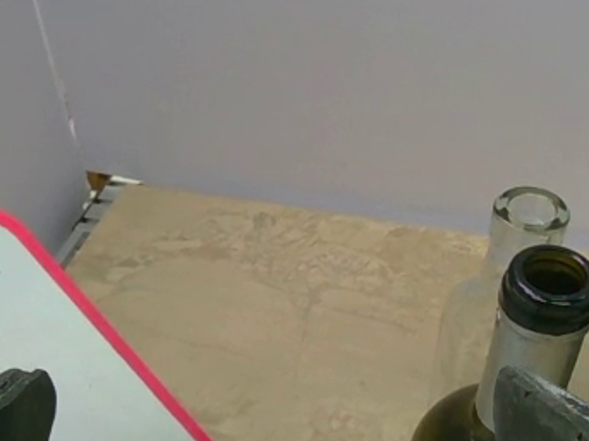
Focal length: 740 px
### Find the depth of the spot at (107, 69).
677 mm

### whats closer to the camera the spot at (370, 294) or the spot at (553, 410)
the spot at (553, 410)

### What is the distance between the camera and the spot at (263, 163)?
692 mm

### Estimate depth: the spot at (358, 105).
623 mm

